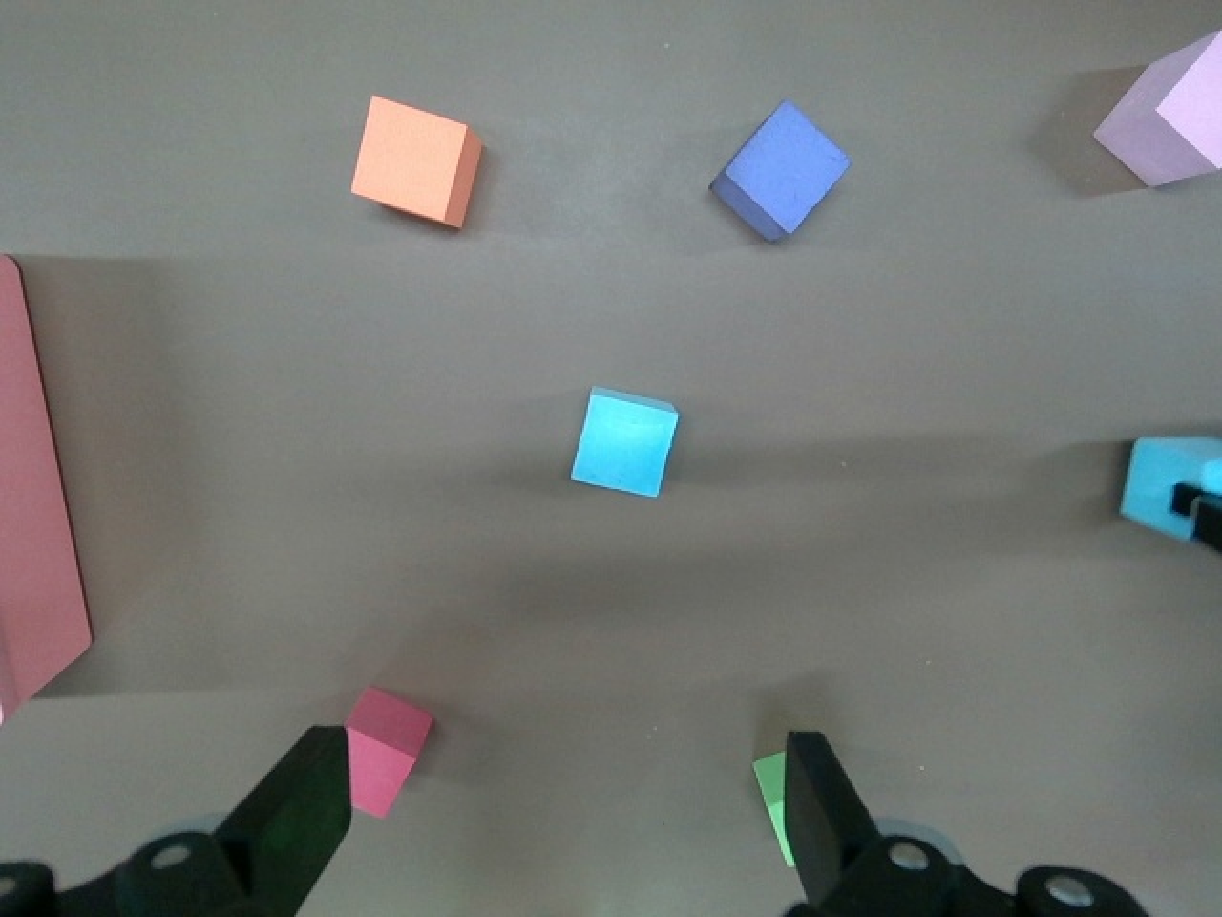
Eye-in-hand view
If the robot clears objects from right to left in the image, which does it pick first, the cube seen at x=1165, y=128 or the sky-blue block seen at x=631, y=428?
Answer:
the cube
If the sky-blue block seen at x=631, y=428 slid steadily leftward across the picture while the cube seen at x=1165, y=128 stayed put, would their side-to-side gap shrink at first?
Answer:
no
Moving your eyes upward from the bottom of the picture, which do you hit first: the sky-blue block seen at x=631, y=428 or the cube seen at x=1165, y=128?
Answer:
the sky-blue block
